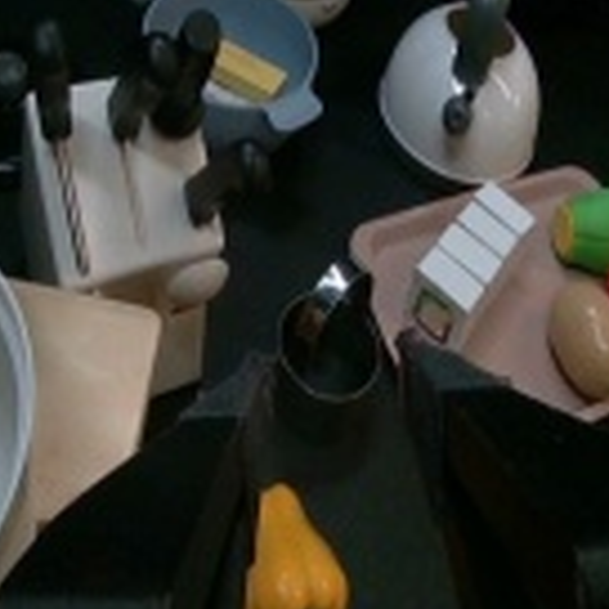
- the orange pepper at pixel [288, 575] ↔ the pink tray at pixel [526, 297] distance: 26 cm
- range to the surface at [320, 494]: 40 cm
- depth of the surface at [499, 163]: 54 cm
